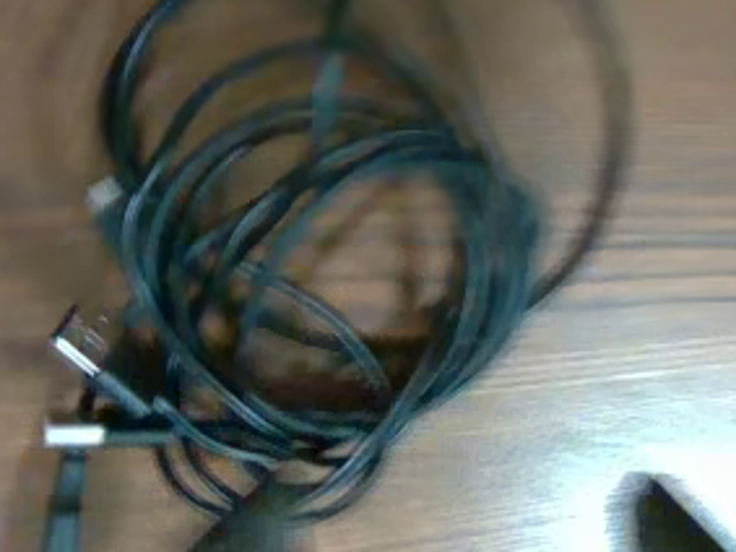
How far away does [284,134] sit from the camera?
9.55 inches

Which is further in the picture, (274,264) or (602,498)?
(602,498)

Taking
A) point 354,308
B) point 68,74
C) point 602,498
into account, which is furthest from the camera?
point 602,498

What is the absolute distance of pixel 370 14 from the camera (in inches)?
9.63

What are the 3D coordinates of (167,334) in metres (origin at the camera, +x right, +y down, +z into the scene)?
(-0.052, 0.015, 0.235)

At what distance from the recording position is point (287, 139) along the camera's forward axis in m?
0.24

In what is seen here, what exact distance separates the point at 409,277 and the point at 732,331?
0.12 metres

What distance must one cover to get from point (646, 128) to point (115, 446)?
186 mm

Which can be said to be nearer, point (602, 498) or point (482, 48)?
point (482, 48)

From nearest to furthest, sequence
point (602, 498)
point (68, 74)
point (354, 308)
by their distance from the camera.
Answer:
point (68, 74) < point (354, 308) < point (602, 498)

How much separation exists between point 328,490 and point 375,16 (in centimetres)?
13.8

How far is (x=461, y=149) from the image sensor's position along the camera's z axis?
0.25 metres

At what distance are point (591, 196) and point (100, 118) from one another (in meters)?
0.15

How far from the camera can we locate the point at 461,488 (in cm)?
26.5

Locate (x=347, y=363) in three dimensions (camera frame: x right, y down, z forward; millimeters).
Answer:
(-5, 25, 253)

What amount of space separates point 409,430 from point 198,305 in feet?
0.24

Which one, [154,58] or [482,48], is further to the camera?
[482,48]

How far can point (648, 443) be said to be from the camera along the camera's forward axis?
0.28 m

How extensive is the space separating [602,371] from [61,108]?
7.04 inches

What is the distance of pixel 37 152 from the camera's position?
0.23 metres

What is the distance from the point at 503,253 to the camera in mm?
256

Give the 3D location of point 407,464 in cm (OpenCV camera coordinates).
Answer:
(1.3, 5.7, 26.1)

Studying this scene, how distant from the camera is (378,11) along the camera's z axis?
245mm
